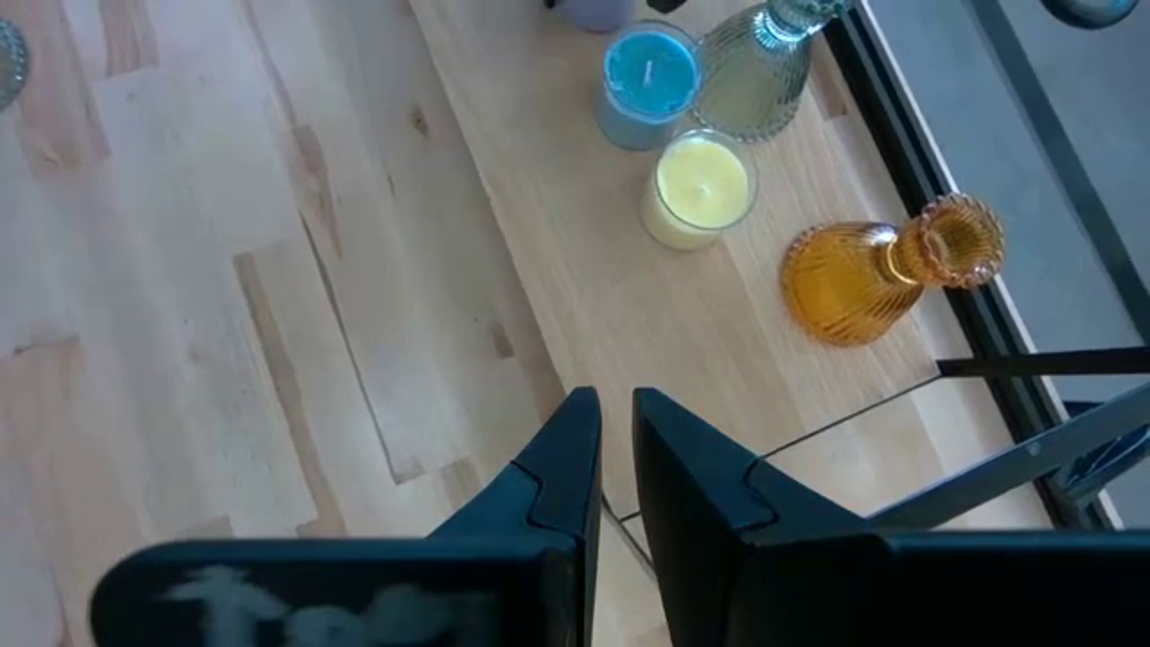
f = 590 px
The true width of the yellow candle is 1.9 inches.
